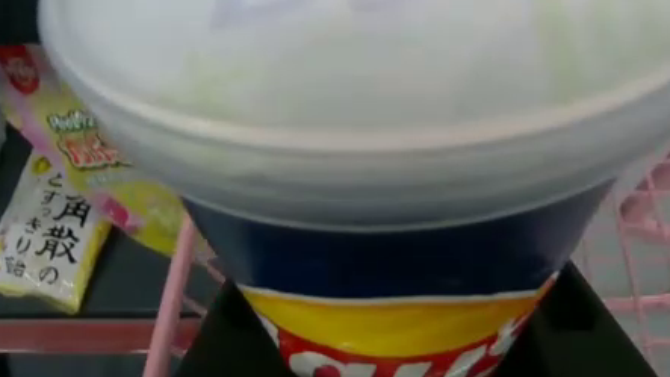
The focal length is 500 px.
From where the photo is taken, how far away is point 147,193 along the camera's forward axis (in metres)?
0.394

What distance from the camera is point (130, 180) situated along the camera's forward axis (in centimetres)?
39.0

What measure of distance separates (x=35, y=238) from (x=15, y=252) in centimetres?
2.2

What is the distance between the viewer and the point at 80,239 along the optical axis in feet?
1.580

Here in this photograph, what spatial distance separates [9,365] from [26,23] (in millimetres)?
705

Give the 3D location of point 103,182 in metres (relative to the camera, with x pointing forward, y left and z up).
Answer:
(0.403, 0.186, 0.004)

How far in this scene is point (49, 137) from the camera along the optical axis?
38.5 cm

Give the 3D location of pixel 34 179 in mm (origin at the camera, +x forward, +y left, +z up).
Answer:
(526, 315, 9)

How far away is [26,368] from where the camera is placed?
930mm

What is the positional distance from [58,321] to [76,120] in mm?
218

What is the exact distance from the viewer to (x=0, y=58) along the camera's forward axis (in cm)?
36.7

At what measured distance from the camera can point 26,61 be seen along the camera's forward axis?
36.2cm

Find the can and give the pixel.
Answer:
[398,106]

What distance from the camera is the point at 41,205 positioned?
1.666 feet
